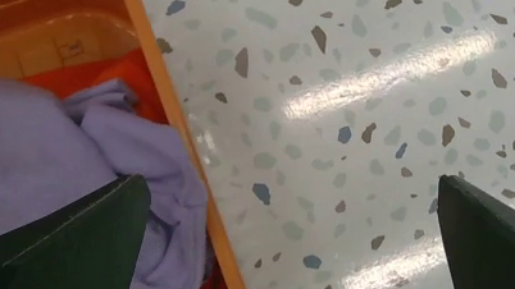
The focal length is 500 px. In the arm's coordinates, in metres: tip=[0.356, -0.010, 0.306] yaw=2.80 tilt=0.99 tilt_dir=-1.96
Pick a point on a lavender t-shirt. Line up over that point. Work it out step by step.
Lavender t-shirt: pixel (4, 174)
Where the gripper would land: (280, 179)
Error right in the image: about -0.144 m
Error up in the image: about 0.003 m
Image right, in the arm's axes = (cos(yaw), sin(yaw)) = (cos(2.80), sin(2.80)) = (-0.942, 0.335)
Image up, in the arm's axes = (-sin(yaw), cos(yaw)) = (-0.335, -0.942)
Move = error right * image right + error up * image up = -0.144 * (-0.942, 0.335) + 0.003 * (-0.335, -0.942) = (0.135, -0.051) m
Target = tip + move = (0.356, -0.010) + (0.135, -0.051) = (0.491, -0.061) m
Distance to move = sqrt(0.135^2 + (-0.051)^2) = 0.144 m
Lined up already (within 0.02 m)? 0.144 >= 0.02, so no
